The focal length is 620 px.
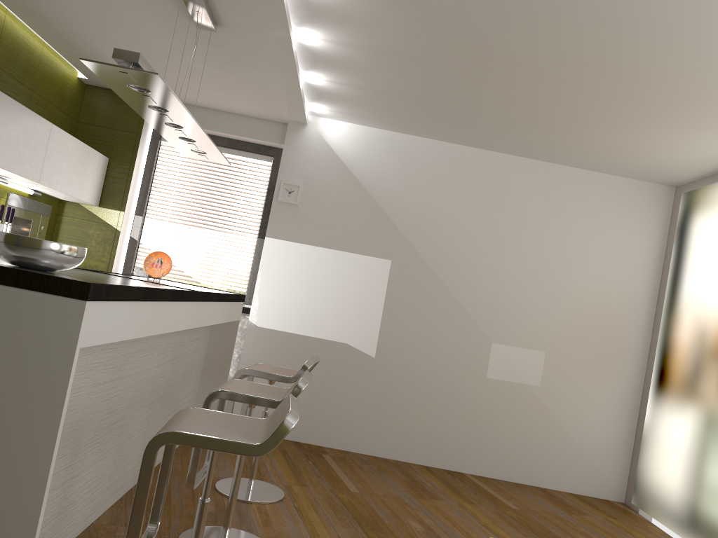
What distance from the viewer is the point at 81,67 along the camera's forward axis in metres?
4.96

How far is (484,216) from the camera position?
5365 millimetres

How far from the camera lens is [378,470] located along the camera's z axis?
479 centimetres

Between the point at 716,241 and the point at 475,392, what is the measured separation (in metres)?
2.20

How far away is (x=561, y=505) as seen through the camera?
4.80 m

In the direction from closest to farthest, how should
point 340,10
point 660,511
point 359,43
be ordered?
point 340,10
point 359,43
point 660,511

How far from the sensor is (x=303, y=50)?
398 cm

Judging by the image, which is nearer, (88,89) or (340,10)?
(340,10)

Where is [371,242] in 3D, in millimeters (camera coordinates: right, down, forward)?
(111, -231, 5326)

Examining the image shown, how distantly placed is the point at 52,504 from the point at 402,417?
3280mm

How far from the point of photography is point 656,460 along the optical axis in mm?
4861

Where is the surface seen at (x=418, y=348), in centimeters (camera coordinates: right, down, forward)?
(51, 68, 529)

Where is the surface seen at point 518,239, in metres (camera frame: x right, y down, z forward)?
(1.38, -0.26, 5.36)

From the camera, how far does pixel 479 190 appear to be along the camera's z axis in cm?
537

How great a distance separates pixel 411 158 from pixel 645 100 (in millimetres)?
2069

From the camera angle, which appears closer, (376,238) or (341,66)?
(341,66)

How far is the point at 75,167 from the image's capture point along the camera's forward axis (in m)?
4.80

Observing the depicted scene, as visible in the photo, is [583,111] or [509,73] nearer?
[509,73]

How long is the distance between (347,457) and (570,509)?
1749 mm

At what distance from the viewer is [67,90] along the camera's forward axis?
202 inches

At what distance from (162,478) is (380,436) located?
10.5ft

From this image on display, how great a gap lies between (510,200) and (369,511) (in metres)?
2.89

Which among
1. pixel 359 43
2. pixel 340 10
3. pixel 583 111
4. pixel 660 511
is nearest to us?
pixel 340 10
